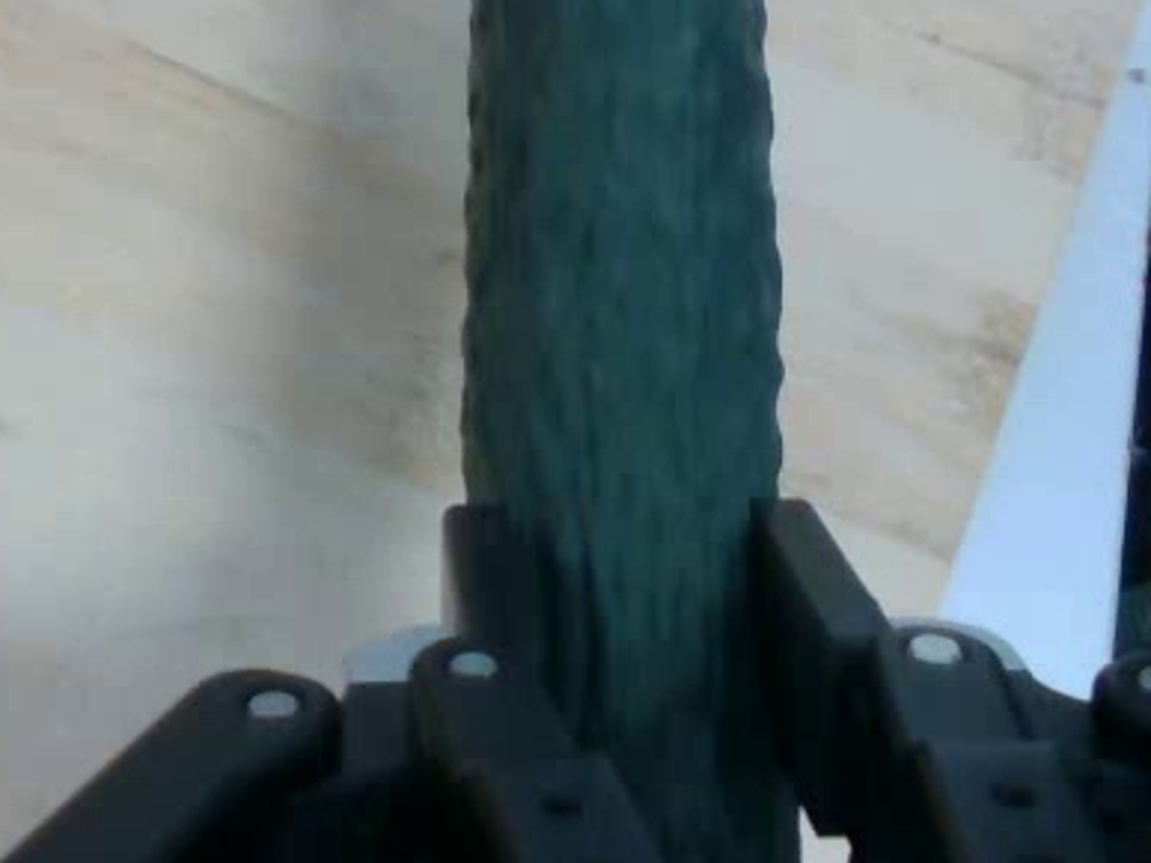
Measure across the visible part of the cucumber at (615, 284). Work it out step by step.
Real size: about 3.5 cm
Endpoints: (467, 288), (779, 280)
Apparent size = sqrt((779 - 467)^2 + (288 - 280)^2) = 312 px
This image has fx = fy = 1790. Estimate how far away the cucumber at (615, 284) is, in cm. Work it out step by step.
Distance from the camera = focal length * real size / apparent size = 1790 * 3.5 / 312 = 20.1 cm
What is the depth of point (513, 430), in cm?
19.5
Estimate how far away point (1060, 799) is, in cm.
12.0
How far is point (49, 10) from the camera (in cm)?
29.8
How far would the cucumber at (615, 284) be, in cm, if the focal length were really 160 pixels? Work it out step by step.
Distance from the camera = focal length * real size / apparent size = 160 * 3.5 / 312 = 1.8 cm
